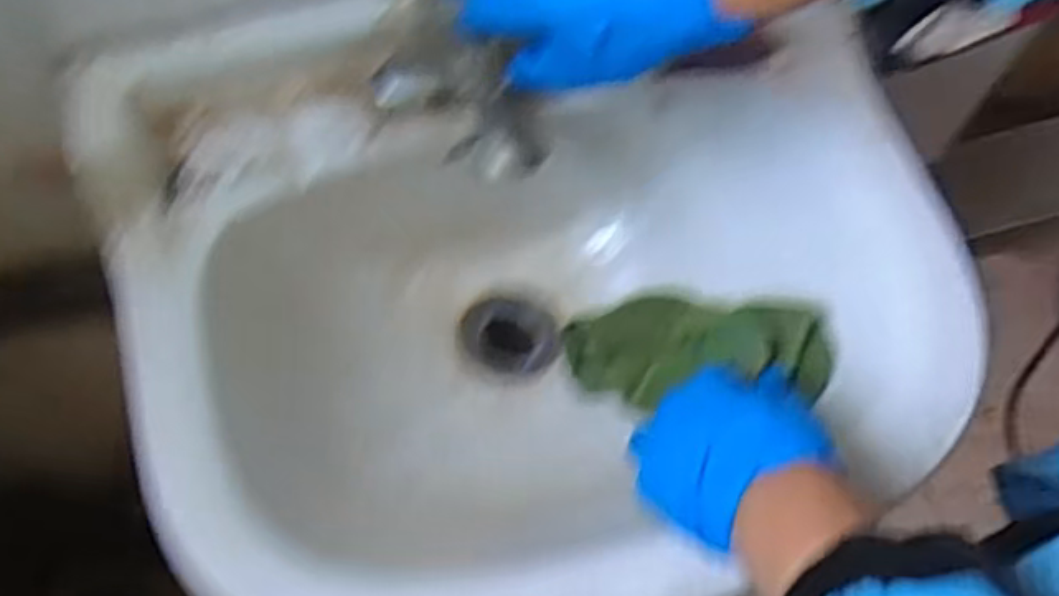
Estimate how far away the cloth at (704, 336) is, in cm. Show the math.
Edges: (565, 358), (831, 342)
Actual size ≈ 17.2 cm
Size in pixels = sqrt((831 - 565)^2 + (358 - 342)^2) = 266 px
Focal length ≈ 950 px
Depth = focal length * actual size / size in pixels = 950 * 17.2 / 266 = 61.4 cm
